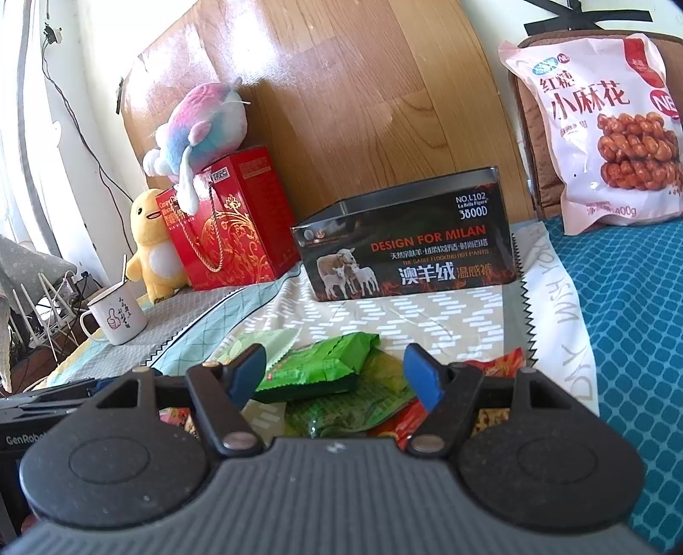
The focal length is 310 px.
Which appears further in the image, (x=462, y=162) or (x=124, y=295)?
(x=124, y=295)

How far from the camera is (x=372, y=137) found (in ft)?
1.372

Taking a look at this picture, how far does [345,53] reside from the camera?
0.364 meters

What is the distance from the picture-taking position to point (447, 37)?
11.67 inches

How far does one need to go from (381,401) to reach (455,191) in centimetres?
16.4

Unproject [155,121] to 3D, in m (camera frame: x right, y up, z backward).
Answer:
(-0.395, 0.338, -0.570)

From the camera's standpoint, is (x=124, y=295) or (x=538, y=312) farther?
(x=124, y=295)

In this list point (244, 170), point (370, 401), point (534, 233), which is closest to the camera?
point (370, 401)

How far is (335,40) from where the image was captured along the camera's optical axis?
0.360 metres

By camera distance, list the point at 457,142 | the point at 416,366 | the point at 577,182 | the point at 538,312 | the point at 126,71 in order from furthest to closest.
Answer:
the point at 126,71, the point at 457,142, the point at 577,182, the point at 538,312, the point at 416,366

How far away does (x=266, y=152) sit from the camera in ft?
1.585

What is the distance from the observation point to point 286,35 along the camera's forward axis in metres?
0.383

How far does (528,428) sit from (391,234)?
0.227 m

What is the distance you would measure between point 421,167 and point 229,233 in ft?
0.990

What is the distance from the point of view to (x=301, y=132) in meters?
0.458

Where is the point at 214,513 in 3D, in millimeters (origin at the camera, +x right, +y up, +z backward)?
(-17, -35, -35)

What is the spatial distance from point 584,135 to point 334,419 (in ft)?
1.102

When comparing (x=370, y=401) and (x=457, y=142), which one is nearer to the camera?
(x=370, y=401)

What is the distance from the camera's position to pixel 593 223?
0.242 meters

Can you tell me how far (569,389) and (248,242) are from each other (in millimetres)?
436

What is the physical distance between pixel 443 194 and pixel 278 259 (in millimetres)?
303

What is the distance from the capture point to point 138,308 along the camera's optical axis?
0.475 m

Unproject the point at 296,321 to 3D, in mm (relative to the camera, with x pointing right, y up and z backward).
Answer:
(-36, -47, -311)
